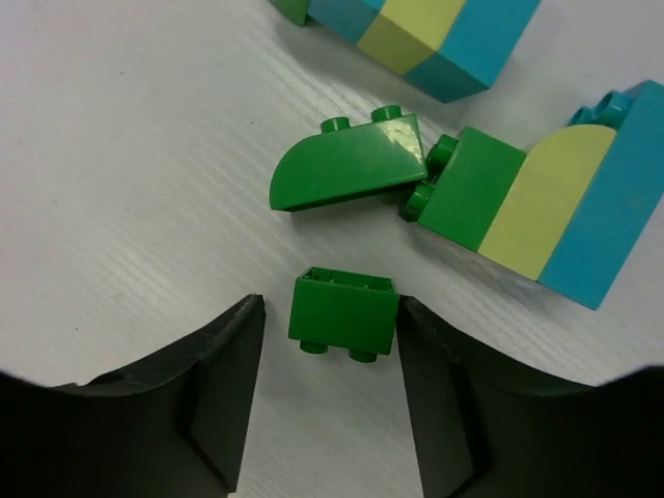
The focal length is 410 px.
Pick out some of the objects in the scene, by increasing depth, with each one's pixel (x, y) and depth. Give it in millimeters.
1. multicolored toy block stack: [451, 50], 109 mm
2. multicolored toy block stack: [565, 214], 112 mm

